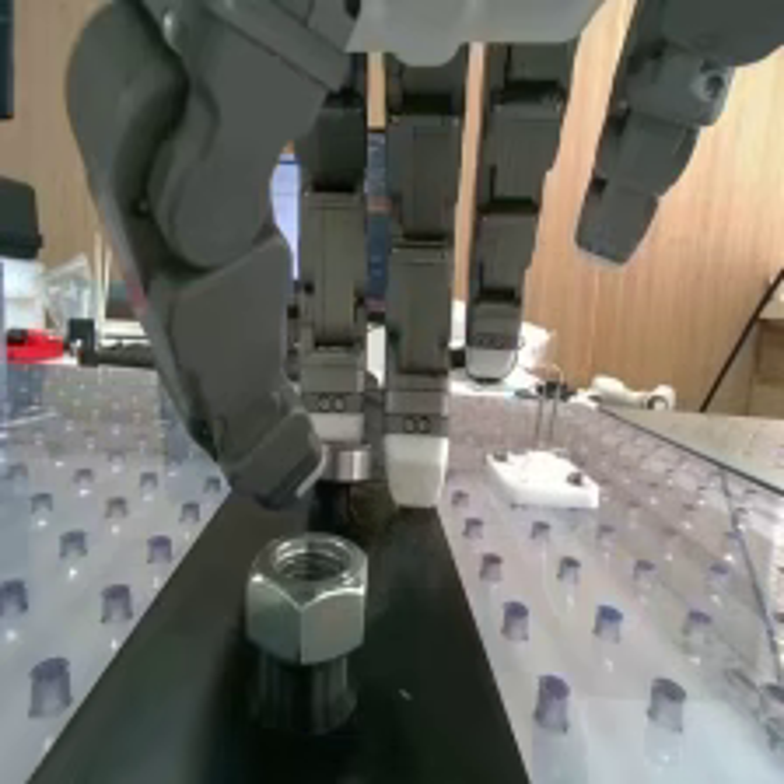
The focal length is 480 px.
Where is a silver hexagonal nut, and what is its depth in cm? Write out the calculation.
Location: (306, 593)
Edge pixels: (246, 598), (365, 598)
Size in the image = 365 - 246 = 119 px
Physical size ≈ 1.8 cm
Depth = focal length · physical size / size in the image = 480 · 1.8 / 119 = 7.3 cm
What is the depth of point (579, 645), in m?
0.112
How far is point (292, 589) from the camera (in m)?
0.070
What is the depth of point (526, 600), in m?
0.128
